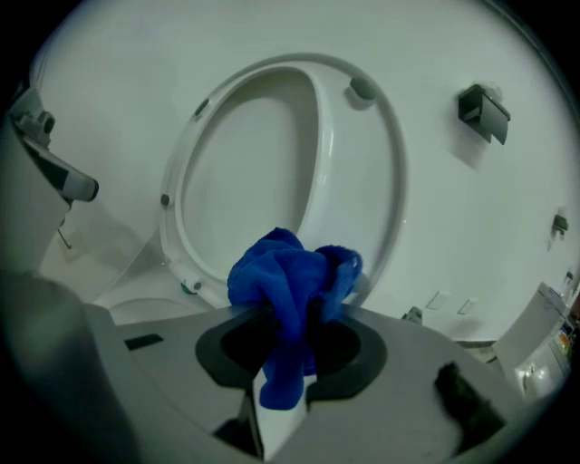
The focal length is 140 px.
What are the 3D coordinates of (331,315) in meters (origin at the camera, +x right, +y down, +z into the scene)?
(0.024, 0.050, 0.071)

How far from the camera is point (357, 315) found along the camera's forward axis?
0.067 metres

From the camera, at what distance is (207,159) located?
0.203 meters

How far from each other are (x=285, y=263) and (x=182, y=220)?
0.251 meters

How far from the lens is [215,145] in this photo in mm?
195

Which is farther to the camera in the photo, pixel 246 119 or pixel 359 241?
pixel 246 119

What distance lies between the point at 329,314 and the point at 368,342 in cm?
2.9

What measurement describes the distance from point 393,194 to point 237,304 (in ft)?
0.531

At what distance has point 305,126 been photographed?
0.464ft

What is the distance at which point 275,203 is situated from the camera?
16.0 cm

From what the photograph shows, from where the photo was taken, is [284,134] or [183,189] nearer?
[284,134]

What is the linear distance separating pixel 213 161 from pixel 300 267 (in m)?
0.222

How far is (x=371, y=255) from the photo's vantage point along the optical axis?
0.119 metres

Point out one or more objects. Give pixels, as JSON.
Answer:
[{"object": "seat", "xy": [358, 181]}]

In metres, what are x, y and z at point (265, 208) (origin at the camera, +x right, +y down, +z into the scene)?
(-0.032, -0.027, 0.164)

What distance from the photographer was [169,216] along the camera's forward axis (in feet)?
0.765

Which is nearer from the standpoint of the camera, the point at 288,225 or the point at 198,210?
the point at 288,225

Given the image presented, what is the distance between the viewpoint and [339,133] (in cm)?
12.6
